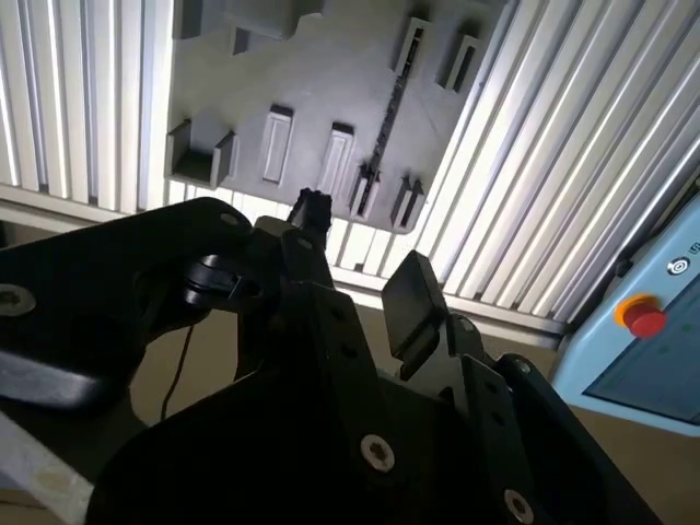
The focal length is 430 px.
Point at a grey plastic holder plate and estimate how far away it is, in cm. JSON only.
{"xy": [302, 101], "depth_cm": 31.6}
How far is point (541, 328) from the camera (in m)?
0.436
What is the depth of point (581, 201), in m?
0.363
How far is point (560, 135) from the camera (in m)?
0.333
